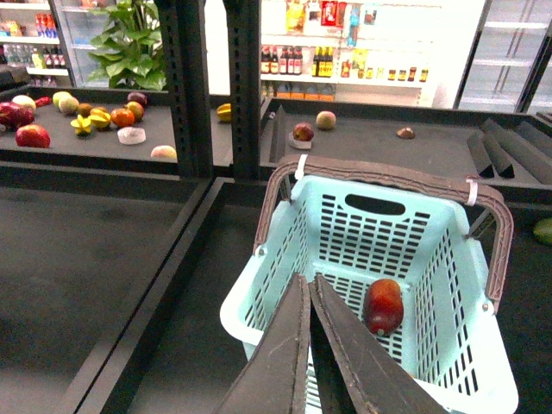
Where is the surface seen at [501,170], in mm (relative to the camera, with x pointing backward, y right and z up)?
(-1086, 719, 132)

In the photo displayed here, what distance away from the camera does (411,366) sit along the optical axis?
50.8 cm

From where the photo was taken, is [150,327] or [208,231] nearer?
[150,327]

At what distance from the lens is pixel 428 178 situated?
0.40 meters

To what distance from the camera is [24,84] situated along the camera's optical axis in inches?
67.19

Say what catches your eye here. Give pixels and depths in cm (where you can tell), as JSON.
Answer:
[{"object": "leafy plant", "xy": [130, 44]}, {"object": "basket", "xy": [431, 260], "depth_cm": 59.1}]

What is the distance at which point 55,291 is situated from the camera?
631 millimetres

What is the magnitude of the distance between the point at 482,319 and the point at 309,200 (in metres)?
0.34

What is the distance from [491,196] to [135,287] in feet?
1.76

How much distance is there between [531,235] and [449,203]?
0.42 meters

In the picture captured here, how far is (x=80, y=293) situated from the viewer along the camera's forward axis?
63.0 centimetres

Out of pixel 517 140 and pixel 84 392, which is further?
pixel 517 140

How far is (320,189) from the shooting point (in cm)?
63.4

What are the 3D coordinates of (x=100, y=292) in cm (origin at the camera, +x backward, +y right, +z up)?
(-63.3, -32.4, -15.0)

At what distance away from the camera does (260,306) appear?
17.63 inches

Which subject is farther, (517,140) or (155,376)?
(517,140)

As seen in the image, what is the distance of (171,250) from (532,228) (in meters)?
0.84

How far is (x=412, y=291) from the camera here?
631 mm
